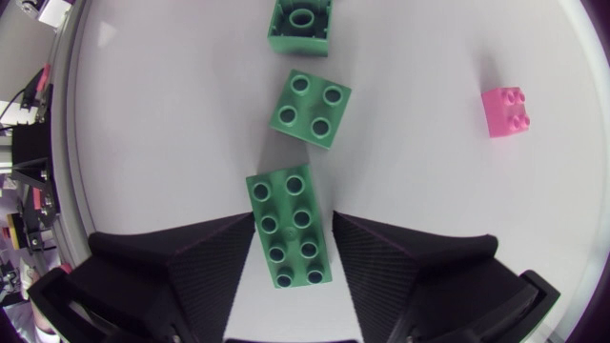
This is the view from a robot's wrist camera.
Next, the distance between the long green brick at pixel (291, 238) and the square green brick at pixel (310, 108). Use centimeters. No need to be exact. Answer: 6 cm
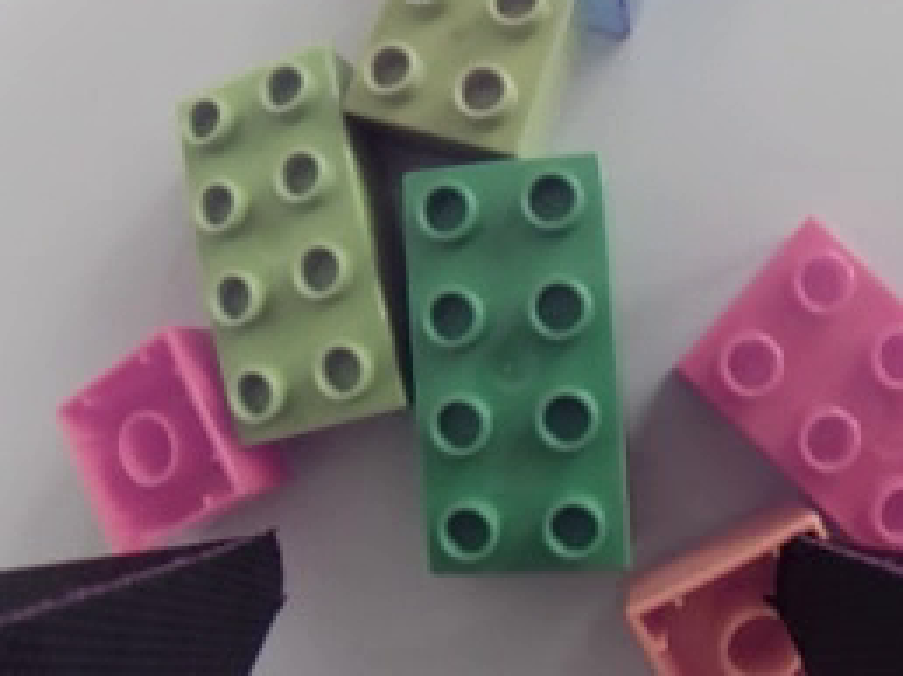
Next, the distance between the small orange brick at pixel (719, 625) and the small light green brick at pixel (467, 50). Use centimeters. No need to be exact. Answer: 10 cm
